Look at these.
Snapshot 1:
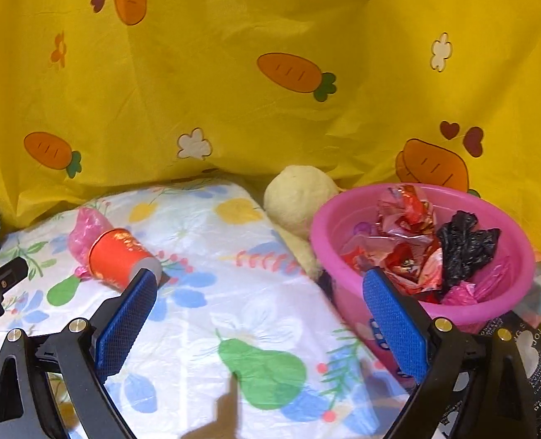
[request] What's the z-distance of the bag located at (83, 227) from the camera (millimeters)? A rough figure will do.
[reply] 268 millimetres.
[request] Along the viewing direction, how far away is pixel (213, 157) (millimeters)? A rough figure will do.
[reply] 445 millimetres.
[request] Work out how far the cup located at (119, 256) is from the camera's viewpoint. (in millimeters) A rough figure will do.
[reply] 253 millimetres.
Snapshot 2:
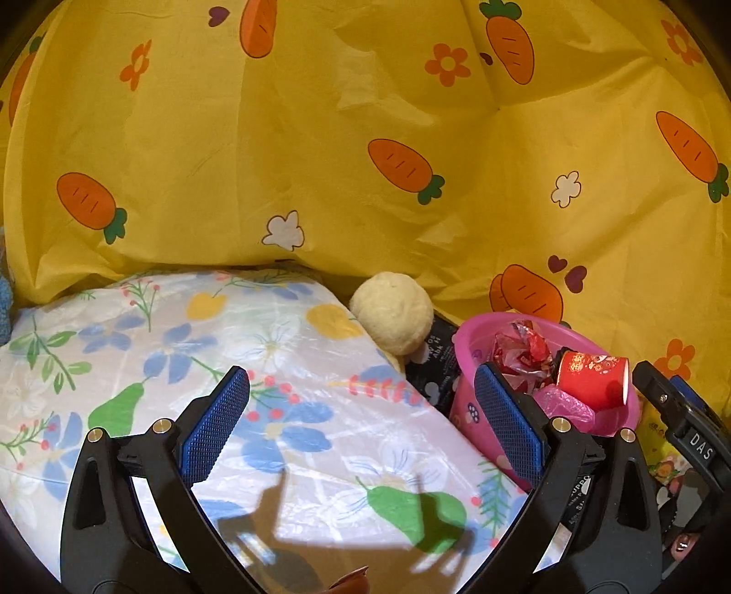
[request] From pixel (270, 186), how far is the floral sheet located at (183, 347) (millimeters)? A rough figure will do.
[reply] 229 millimetres.
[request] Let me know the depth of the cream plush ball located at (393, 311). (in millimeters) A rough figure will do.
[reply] 417 millimetres.
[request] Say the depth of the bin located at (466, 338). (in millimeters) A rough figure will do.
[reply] 272 millimetres.
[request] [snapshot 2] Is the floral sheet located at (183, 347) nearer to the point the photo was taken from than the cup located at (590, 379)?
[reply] No.
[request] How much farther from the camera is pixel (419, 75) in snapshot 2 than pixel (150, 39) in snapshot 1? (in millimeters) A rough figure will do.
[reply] 63 millimetres.
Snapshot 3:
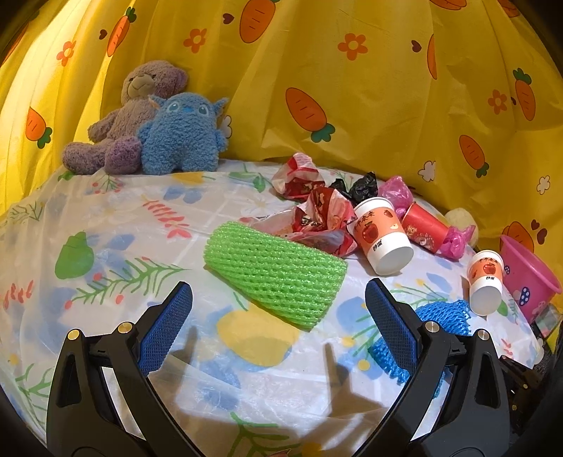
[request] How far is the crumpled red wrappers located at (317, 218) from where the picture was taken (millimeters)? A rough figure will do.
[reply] 255 millimetres.
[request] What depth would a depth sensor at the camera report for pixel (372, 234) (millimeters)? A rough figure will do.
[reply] 233 millimetres.
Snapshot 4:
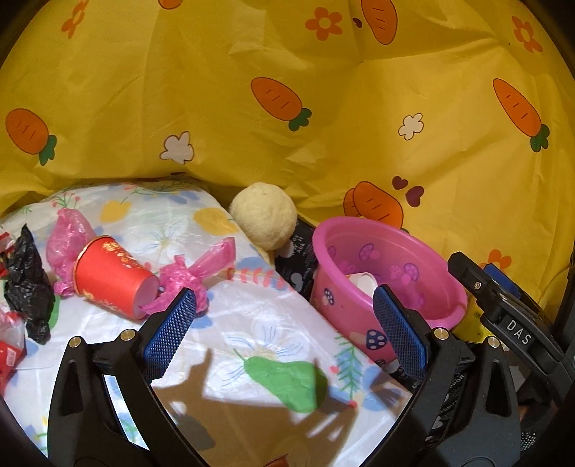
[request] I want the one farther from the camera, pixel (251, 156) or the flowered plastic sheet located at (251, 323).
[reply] Pixel (251, 156).
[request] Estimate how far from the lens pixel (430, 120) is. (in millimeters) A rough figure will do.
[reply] 336 millimetres.
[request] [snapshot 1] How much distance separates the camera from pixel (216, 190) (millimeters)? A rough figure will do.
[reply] 465 millimetres.
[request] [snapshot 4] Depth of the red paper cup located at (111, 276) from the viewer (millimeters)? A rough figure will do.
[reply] 155 millimetres.
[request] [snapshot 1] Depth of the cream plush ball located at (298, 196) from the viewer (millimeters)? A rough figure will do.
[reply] 427 millimetres.
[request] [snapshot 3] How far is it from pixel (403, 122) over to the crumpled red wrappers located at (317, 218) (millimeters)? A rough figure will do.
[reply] 368 millimetres.
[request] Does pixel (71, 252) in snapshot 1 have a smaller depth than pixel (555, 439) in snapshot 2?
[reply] No.
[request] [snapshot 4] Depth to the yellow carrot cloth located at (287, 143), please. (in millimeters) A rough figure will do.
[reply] 516 millimetres.
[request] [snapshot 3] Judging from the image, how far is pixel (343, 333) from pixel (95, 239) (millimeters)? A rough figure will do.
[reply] 281 millimetres.
